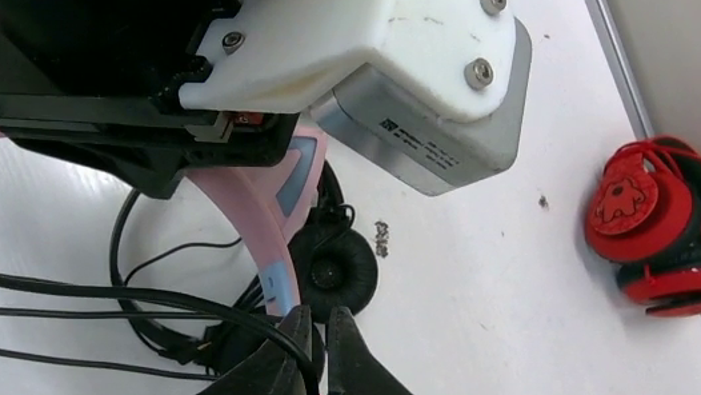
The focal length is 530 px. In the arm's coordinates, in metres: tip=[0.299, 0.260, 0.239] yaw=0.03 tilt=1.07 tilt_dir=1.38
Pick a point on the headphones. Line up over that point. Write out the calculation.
Headphones: pixel (656, 220)
Where the gripper would land: (211, 325)
Gap right in the image: about 0.339 m
Gap up in the image: about 0.086 m
Image right, in the arm's axes = (cos(yaw), sin(yaw)) = (cos(0.03), sin(0.03)) = (1.000, 0.030)
Image up, in the arm's axes = (-sin(yaw), cos(yaw)) = (-0.030, 1.000)
Move = gap right * image right + gap up * image up = 0.339 * (1.000, 0.030) + 0.086 * (-0.030, 1.000) = (0.336, 0.096) m
Goal = tip + move = (0.299, 0.260) + (0.336, 0.096) = (0.635, 0.356) m
Distance to move = sqrt(0.336^2 + 0.096^2) = 0.349 m
Lined up before the move (within 0.02 m)? 0.349 >= 0.02, so no
